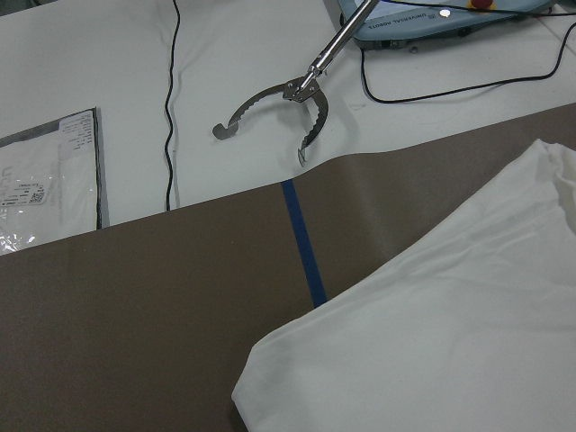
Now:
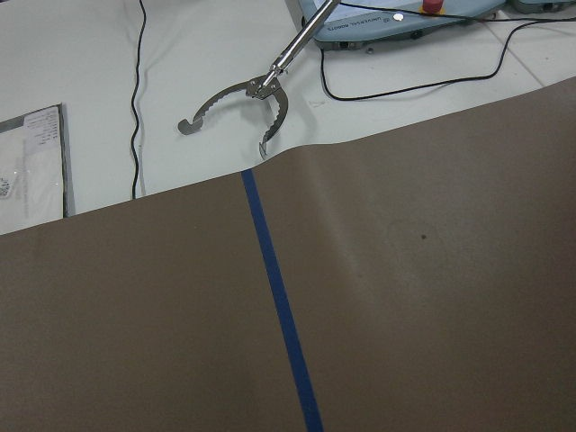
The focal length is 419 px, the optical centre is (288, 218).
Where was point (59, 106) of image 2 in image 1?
[94, 110]
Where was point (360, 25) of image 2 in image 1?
[404, 23]
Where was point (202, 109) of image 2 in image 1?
[238, 113]
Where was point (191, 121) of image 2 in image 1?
[226, 126]
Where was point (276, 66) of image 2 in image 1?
[315, 67]
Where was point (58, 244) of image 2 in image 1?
[92, 258]
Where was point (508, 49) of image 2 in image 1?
[567, 47]
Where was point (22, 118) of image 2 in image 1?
[57, 122]
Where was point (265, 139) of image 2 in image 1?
[304, 144]
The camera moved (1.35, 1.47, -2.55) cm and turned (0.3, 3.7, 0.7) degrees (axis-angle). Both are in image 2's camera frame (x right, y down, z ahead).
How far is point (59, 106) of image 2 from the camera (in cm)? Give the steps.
Match in image 1: (94, 110)
Lens distortion: small
With the camera's turn undone = (94, 110) rotated by (-0.3, -3.7, -0.7) degrees = (59, 111)
Disparity in y = 111 − 106 = 5 px, too small to triangulate
Depth by eye ≈ 62.7 cm
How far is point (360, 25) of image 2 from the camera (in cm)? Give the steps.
Match in image 1: (404, 23)
Lens distortion: small
With the camera's turn undone = (404, 23) rotated by (-0.3, -3.7, -0.7) degrees = (373, 27)
Disparity in x = 373 − 360 = 13 px
Pixels from centre = 373 − 288 = 85 px
Depth = (focal length × move right − pixels from centre × move ahead) ÷ disparity = (419 × 1.35 − 85 × (-2.55)) ÷ 13 = (565.65 − (-216.75)) ÷ 13 = 782.4 ÷ 13 = 60.2 cm
